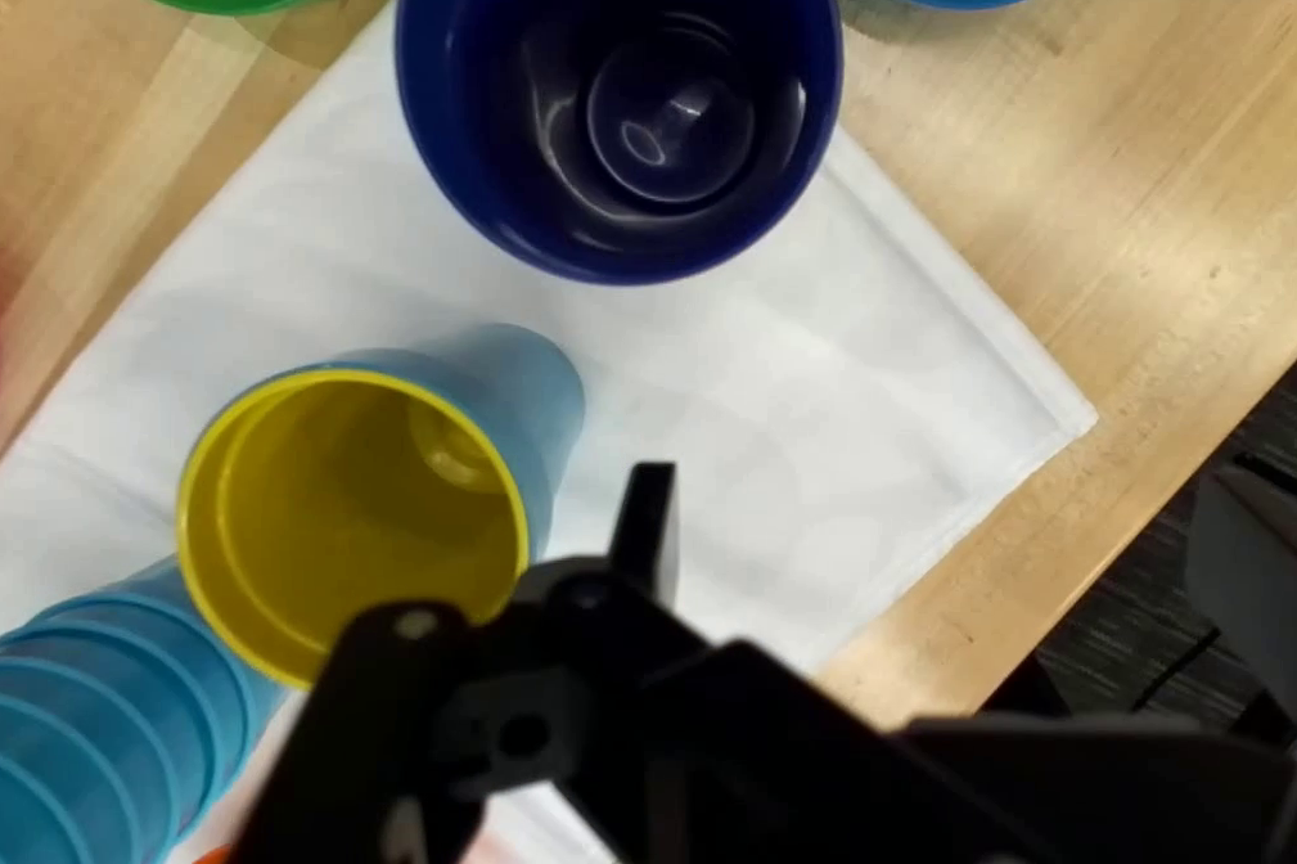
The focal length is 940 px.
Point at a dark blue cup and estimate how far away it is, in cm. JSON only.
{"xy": [621, 64], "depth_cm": 32.7}
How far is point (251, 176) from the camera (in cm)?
35.8
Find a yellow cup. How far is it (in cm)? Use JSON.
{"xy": [375, 467], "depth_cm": 31.6}
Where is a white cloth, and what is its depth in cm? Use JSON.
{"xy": [850, 396], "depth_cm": 38.6}
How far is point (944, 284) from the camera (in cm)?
37.5
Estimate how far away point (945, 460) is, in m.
0.389
